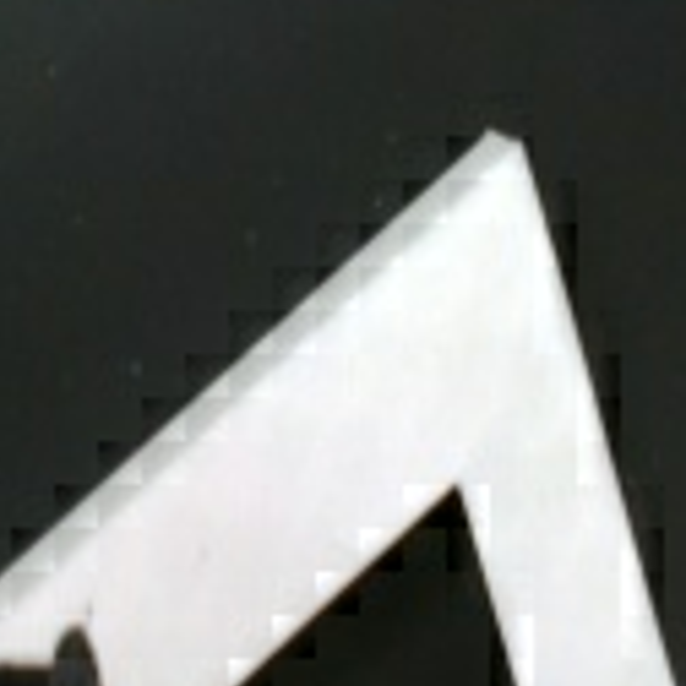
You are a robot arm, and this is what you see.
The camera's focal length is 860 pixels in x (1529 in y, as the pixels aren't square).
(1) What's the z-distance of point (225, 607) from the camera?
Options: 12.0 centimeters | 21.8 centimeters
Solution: 12.0 centimeters
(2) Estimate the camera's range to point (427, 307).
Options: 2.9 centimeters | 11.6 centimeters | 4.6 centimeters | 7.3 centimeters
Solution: 11.6 centimeters
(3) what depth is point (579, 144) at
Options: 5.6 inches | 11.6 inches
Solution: 5.6 inches
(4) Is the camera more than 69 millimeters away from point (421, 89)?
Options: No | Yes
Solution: Yes
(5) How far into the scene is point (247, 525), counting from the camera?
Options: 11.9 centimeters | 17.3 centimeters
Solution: 11.9 centimeters
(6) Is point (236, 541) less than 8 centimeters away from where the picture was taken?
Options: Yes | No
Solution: No
